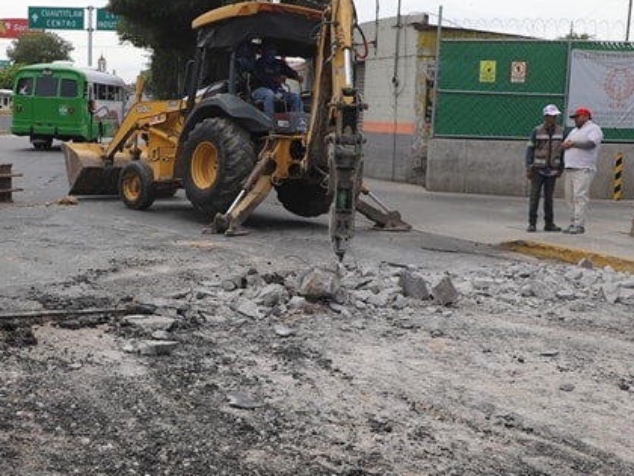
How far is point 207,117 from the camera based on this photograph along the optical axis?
13.8 m

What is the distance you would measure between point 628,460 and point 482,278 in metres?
4.96

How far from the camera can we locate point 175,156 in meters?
14.7

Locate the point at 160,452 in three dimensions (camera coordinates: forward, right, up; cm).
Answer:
(463, -75, -103)

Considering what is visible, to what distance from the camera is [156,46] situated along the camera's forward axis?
127 ft

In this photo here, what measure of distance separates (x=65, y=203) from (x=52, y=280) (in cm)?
718

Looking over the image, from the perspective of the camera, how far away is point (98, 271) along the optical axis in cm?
938

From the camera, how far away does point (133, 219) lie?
1390 centimetres

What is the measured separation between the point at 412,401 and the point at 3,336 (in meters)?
2.88

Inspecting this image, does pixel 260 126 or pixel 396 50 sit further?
pixel 396 50

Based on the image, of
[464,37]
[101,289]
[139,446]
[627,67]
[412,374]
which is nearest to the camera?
[139,446]

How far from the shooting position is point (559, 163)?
47.2 ft

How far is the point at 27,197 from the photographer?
1693cm

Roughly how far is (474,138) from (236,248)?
33.3 feet

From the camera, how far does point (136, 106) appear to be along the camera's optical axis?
52.9 ft

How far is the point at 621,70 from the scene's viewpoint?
19996 millimetres

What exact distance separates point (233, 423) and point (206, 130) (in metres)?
8.75

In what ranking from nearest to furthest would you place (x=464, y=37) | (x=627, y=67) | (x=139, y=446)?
1. (x=139, y=446)
2. (x=627, y=67)
3. (x=464, y=37)

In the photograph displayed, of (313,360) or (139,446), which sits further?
(313,360)

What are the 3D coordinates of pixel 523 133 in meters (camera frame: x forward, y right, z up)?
(20.20, 3.98, 2.03)

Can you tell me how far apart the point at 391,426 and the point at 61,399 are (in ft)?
5.95

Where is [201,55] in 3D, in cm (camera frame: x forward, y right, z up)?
(1398, -165, 260)

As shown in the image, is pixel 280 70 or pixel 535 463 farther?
pixel 280 70
